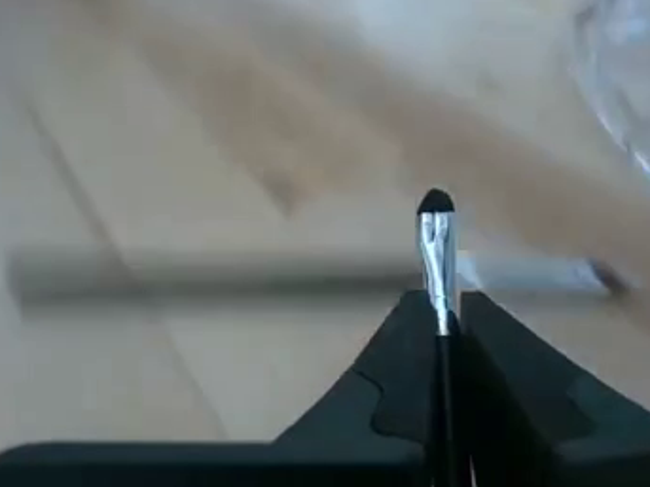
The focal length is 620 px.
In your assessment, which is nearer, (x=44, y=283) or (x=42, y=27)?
(x=44, y=283)

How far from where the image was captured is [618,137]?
184mm

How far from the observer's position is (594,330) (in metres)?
0.132

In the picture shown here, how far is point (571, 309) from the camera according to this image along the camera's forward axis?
5.37 inches

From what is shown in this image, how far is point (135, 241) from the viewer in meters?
0.170

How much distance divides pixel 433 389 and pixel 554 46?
0.201m

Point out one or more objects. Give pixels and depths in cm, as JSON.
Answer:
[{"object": "thin brush", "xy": [438, 251], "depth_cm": 10.8}]

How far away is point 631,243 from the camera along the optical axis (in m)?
0.150

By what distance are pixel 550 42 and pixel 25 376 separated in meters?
0.210

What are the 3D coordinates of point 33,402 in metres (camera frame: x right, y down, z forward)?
(-0.060, 0.033, 0.137)

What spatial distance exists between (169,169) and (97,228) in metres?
0.029

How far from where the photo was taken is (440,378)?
7.7cm

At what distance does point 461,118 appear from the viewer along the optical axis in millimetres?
197

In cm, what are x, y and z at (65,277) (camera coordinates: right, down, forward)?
(-6.5, 0.8, 16.3)

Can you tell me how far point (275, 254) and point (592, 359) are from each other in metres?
0.080

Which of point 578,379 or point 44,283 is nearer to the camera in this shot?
point 578,379

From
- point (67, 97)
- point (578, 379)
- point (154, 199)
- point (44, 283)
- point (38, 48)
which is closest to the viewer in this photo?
point (578, 379)

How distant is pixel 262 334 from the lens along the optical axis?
0.144 m
